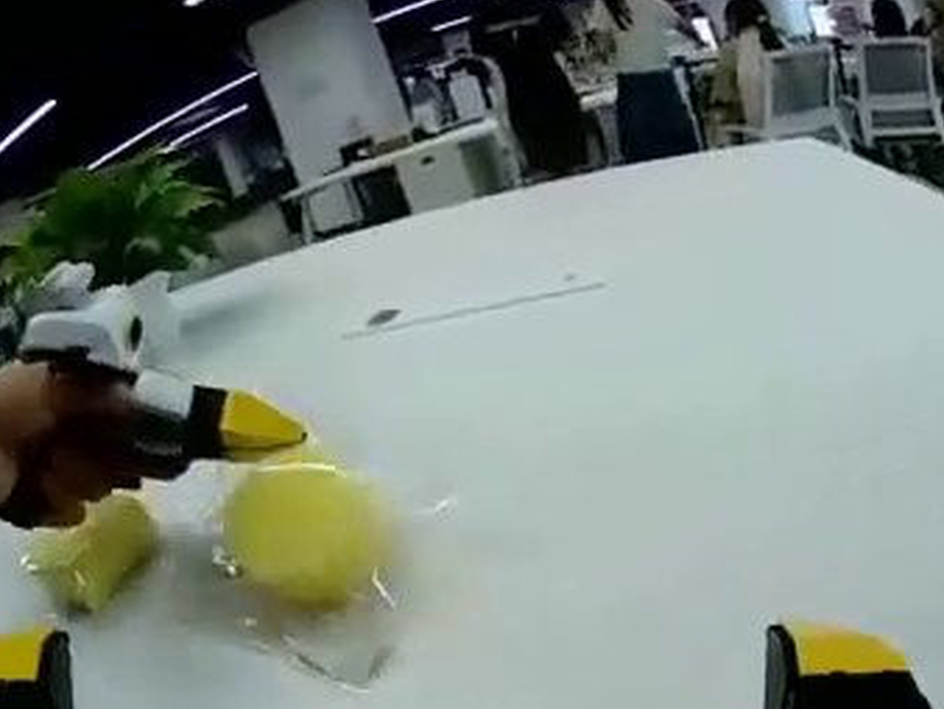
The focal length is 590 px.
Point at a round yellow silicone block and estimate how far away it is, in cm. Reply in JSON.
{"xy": [305, 528], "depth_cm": 28.4}
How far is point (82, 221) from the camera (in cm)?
73.0
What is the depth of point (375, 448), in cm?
41.6
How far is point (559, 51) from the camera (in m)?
2.33
